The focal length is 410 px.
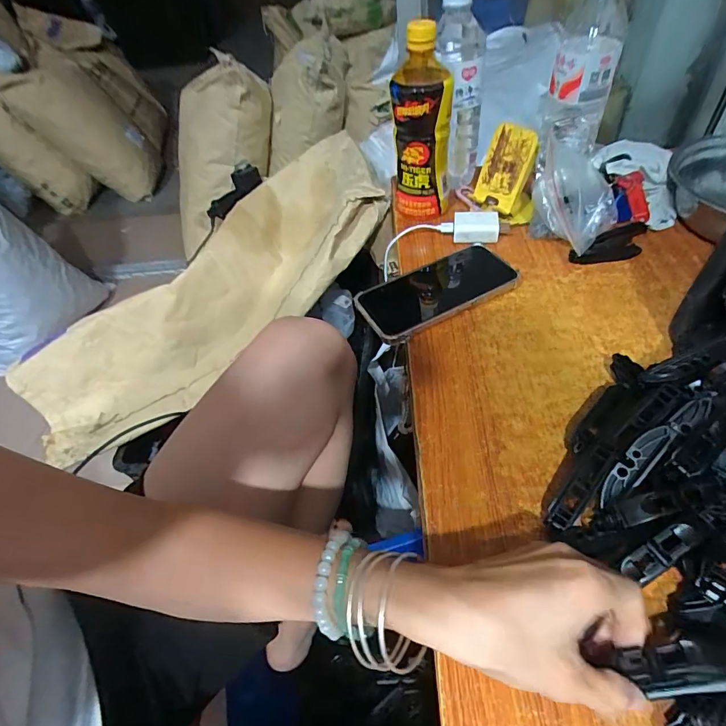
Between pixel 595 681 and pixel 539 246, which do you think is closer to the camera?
pixel 595 681

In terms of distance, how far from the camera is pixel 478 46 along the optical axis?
478 mm

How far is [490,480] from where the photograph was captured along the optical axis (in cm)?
30.5

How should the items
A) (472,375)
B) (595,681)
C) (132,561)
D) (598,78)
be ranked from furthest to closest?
(598,78)
(472,375)
(132,561)
(595,681)

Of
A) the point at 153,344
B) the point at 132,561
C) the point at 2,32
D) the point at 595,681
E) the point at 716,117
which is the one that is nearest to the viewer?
the point at 595,681

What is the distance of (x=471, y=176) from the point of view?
60.9 cm

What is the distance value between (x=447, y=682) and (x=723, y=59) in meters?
1.545

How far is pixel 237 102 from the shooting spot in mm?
1210

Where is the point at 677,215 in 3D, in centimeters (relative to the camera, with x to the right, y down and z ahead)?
(38.0, -17.7, 47.8)

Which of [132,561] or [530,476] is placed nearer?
[132,561]

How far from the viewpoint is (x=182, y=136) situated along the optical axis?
52.09 inches

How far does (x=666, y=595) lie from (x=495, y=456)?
13.7cm

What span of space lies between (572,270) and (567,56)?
23.7 centimetres

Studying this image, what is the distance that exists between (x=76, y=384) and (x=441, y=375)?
0.695 metres

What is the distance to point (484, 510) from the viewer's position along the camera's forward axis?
29.1cm

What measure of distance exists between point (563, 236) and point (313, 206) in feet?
1.531

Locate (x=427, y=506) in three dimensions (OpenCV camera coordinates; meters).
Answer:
(0.049, 0.107, 0.300)

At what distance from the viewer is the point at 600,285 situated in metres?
0.427

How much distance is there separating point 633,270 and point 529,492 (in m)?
0.303

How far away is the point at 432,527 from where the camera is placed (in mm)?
286

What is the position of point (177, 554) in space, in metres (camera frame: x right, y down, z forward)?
(-0.112, 0.117, 0.253)

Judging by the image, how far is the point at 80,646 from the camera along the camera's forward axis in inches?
11.64

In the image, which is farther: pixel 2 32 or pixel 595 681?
pixel 2 32
